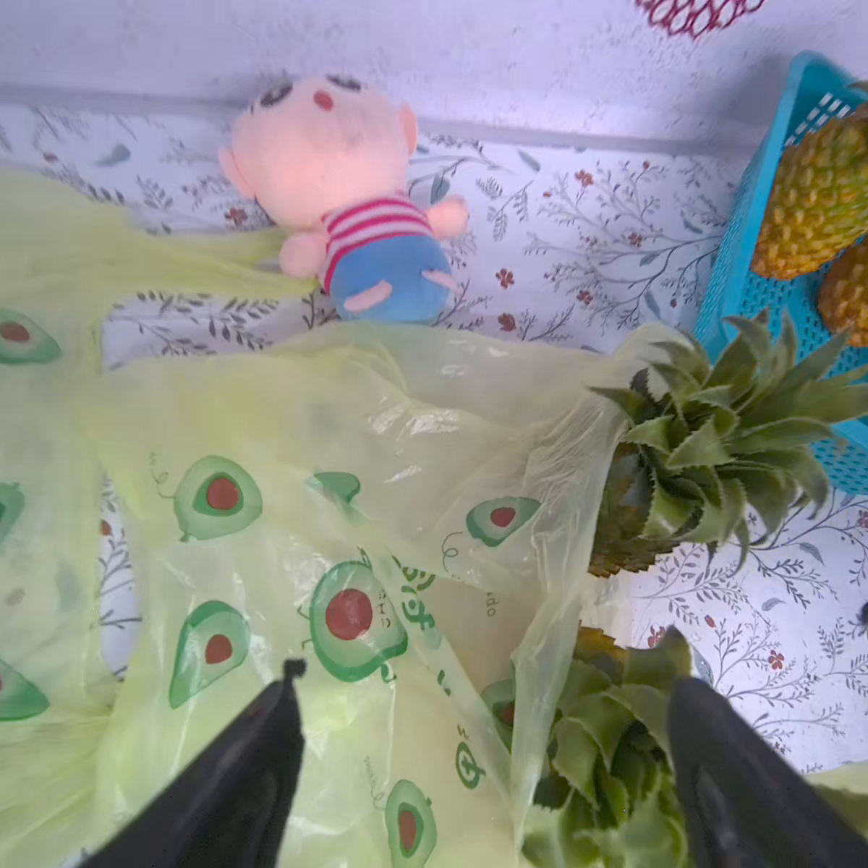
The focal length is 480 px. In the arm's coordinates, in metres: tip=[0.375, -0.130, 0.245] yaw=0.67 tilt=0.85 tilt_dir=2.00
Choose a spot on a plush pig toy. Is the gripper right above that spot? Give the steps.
Plush pig toy: at (322, 149)
Where the gripper would land: (404, 644)
Error right in the image ≈ -0.070 m
Error up in the image ≈ 0.250 m
Image right, in the arm's axes = (cos(yaw), sin(yaw)) = (cos(0.67), sin(0.67)) = (0.784, 0.621)
Image up, in the arm's axes = (-sin(yaw), cos(yaw)) = (-0.621, 0.784)
Move = error right × image right + error up × image up = -0.070 × (0.784, 0.621) + 0.250 × (-0.621, 0.784) = (-0.210, 0.153) m
Goal = tip + move = (0.375, -0.130) + (-0.210, 0.153) = (0.165, 0.023) m
Length of the move = √((-0.210)² + 0.153²) = 0.260 m
Lined up (within 0.02 m)? 0.260 ≥ 0.02, so no
